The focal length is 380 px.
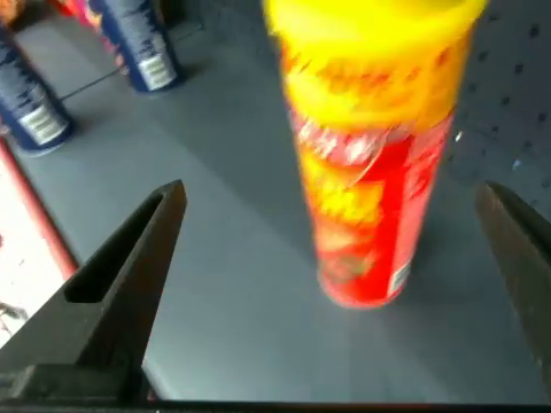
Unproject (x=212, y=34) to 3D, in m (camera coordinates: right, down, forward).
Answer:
(-0.081, -0.225, 0.502)

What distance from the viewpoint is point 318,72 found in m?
0.117

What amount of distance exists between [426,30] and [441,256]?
8.13 inches

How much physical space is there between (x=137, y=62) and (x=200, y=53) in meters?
0.099

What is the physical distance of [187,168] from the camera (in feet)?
1.186

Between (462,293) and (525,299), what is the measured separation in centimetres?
17.6

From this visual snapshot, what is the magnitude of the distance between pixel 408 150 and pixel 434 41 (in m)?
0.045

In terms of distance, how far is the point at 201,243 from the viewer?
30.9 centimetres

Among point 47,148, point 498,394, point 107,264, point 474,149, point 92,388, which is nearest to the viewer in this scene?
point 92,388

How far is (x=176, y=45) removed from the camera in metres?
0.497

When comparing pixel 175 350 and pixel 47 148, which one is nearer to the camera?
pixel 175 350

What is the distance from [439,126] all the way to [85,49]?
0.547 m

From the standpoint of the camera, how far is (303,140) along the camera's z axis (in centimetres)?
15.2

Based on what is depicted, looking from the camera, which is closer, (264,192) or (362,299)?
(362,299)

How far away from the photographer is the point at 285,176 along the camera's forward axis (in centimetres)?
33.9

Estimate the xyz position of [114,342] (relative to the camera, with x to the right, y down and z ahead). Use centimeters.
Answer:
(-3.3, 2.8, 7.9)

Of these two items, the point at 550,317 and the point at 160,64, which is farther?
the point at 160,64

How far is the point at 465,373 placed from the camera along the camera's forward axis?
0.223 metres

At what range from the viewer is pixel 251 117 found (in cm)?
39.3

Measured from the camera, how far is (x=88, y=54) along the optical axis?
0.530 meters

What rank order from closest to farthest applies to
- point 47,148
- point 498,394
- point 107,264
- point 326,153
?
1. point 107,264
2. point 326,153
3. point 498,394
4. point 47,148

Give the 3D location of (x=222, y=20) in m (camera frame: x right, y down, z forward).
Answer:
(-0.066, -0.233, 0.477)
